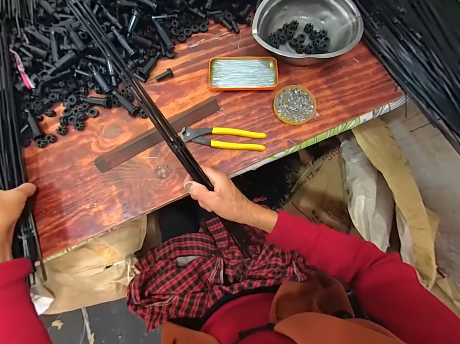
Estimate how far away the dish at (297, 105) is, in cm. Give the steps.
Edge pixels: (273, 105), (316, 105)
Physical size across the line of sight ≈ 8.9 cm
Apparent size = 316 - 273 = 43 px
Focal length ≈ 230 px
Depth = focal length * physical size / apparent size = 230 * 8.9 / 43 = 47.6 cm
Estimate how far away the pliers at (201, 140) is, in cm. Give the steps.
Edge pixels: (180, 131), (265, 138)
Physical size across the line of sight ≈ 16.8 cm
Apparent size = sqrt((265 - 180)^2 + (138 - 131)^2) = 85 px
Depth = focal length * physical size / apparent size = 230 * 16.8 / 85 = 45.5 cm
